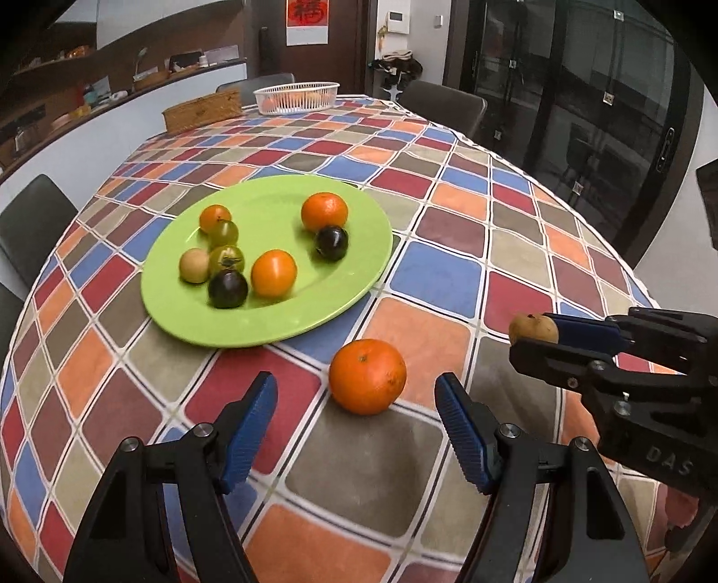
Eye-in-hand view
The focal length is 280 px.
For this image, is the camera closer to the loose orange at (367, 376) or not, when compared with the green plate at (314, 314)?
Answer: Yes
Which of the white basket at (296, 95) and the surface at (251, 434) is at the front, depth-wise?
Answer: Should be the surface at (251, 434).
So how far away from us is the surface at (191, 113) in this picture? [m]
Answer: 0.57 meters or so.
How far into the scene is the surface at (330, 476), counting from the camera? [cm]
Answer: 12 centimeters.
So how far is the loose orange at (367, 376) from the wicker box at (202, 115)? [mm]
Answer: Just about 898 millimeters.
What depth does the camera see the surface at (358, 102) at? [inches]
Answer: I'd say 29 inches.
